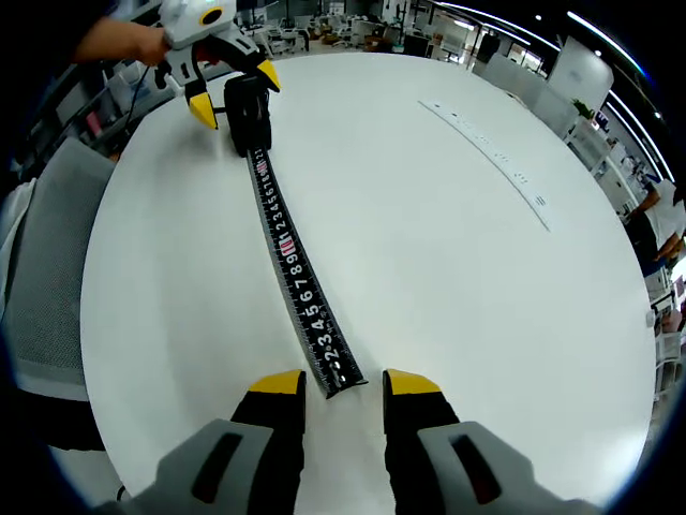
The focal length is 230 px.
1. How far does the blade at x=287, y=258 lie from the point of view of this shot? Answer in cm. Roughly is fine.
15
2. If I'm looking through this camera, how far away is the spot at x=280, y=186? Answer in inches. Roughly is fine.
8
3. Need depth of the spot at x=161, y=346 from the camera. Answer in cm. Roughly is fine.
13
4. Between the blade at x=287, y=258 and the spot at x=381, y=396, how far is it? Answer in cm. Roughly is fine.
11
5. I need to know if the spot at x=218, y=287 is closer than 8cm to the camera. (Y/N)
N.
